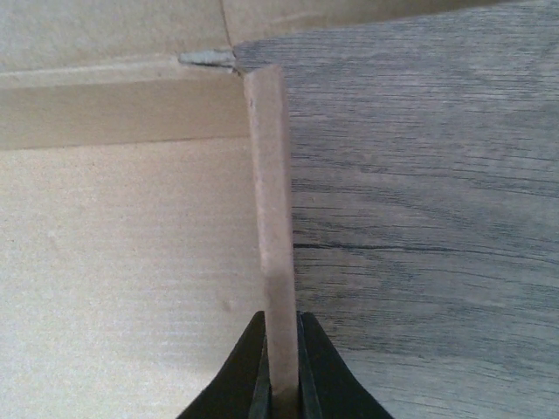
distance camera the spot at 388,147 14.0cm
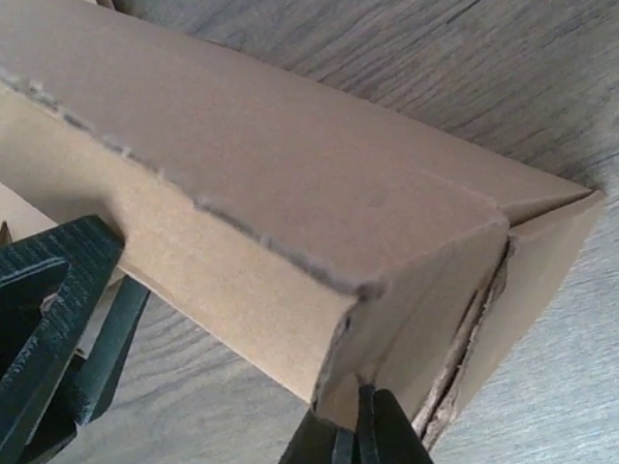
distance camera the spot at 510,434 29.2cm
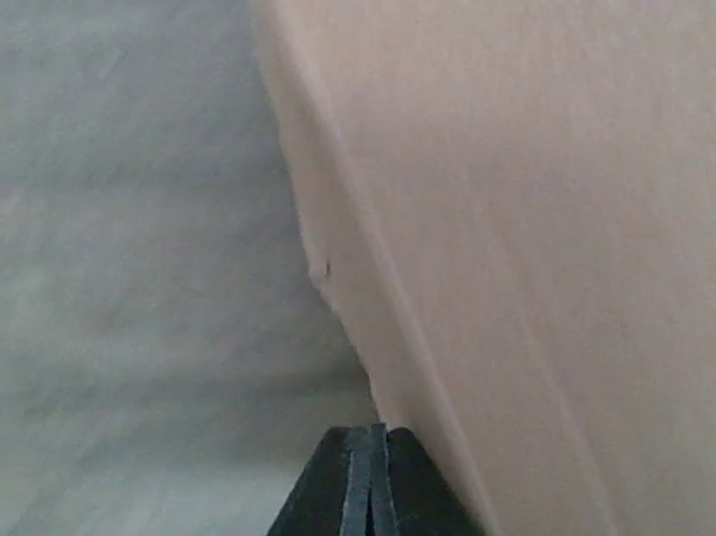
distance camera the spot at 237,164 13.5cm
